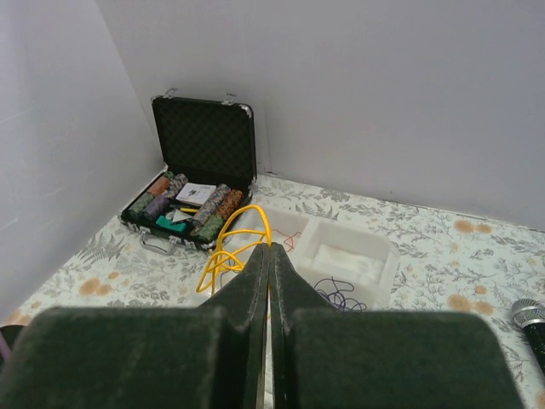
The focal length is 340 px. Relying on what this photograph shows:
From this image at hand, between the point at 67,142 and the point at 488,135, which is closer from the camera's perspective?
the point at 488,135

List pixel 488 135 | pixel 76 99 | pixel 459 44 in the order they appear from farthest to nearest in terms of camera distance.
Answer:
1. pixel 76 99
2. pixel 488 135
3. pixel 459 44

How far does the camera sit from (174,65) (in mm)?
846

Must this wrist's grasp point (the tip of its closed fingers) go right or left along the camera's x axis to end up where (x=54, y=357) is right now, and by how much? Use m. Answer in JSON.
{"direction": "left", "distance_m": 0.019}

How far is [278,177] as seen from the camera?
3.106 feet

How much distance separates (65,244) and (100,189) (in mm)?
170

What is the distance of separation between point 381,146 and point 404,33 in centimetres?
23.9

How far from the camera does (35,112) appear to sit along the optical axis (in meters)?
0.73

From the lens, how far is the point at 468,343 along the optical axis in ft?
0.10

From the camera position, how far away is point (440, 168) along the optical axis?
2.390 ft

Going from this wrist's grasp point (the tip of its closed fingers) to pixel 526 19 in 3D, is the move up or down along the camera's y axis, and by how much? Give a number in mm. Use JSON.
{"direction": "up", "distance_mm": 307}

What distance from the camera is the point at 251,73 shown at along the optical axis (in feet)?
2.54

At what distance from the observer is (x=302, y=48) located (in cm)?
68.2

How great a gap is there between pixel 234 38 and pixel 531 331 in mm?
785

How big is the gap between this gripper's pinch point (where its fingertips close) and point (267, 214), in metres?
0.62

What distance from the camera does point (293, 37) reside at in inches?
26.59

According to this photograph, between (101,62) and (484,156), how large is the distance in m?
0.93

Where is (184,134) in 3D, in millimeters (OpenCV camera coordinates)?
(-240, -201, 907)

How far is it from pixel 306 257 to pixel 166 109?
0.55 metres

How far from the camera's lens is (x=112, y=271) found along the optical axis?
2.558 feet

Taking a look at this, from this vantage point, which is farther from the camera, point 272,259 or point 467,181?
point 467,181

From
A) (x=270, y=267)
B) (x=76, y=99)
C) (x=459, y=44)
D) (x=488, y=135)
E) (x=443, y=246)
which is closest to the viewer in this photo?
(x=270, y=267)

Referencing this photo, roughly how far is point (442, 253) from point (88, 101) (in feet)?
2.99

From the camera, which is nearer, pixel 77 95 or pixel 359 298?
pixel 359 298

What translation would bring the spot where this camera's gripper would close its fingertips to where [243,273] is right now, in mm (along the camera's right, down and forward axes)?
(-8, 1, -43)

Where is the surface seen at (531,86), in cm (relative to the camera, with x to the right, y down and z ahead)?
(43.7, -20.5, 55.8)

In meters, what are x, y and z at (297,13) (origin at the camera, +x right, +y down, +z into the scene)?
(0.048, -0.377, 0.641)
